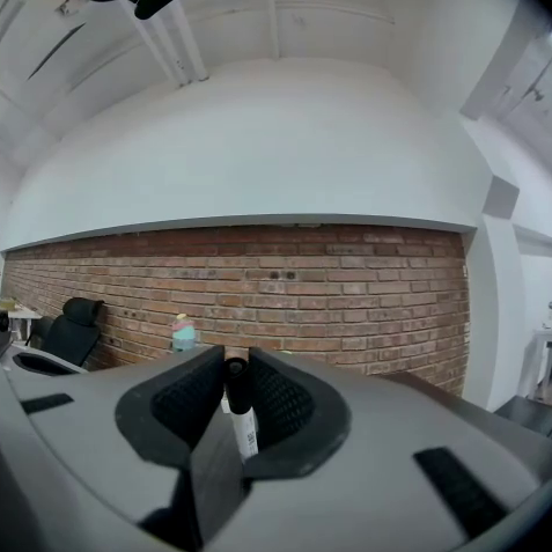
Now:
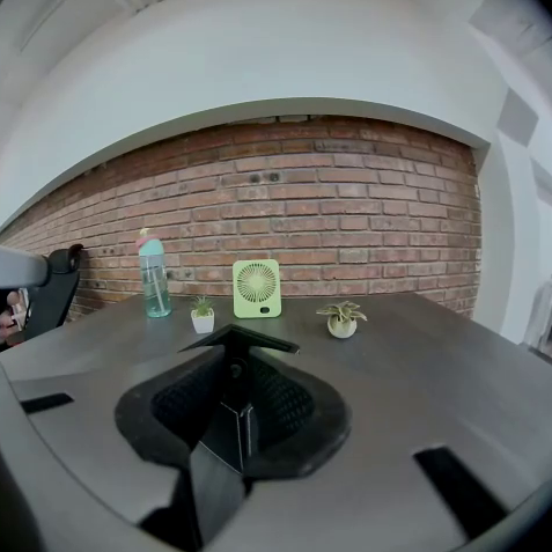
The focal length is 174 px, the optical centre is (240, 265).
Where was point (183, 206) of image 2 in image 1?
[210, 290]
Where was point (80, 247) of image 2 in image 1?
[102, 302]
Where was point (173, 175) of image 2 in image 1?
[203, 260]
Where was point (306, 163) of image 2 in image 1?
[317, 265]
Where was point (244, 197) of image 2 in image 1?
[264, 290]
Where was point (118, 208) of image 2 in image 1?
[146, 277]
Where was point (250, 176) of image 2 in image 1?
[271, 272]
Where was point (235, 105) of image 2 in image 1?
[265, 215]
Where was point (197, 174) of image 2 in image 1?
[225, 263]
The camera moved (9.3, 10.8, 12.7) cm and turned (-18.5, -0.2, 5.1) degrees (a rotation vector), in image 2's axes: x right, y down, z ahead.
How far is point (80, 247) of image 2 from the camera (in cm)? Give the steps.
In image 1: (102, 302)
Lens distortion: too large to triangulate
Depth by eye ≈ 76.4 cm
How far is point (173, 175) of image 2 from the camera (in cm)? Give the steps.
In image 1: (203, 260)
Lens distortion: too large to triangulate
Depth by eye ≈ 66.5 cm
